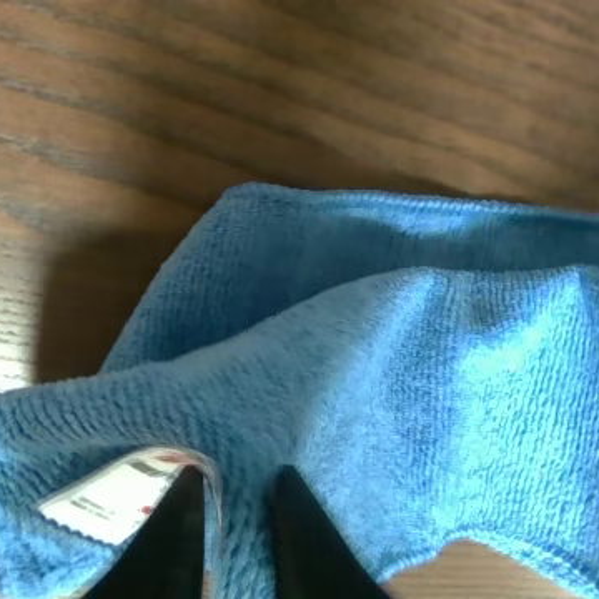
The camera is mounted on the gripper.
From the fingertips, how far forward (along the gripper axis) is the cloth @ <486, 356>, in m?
Approx. 0.070 metres.

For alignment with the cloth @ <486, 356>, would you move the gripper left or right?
For the cloth @ <486, 356>, it's right.

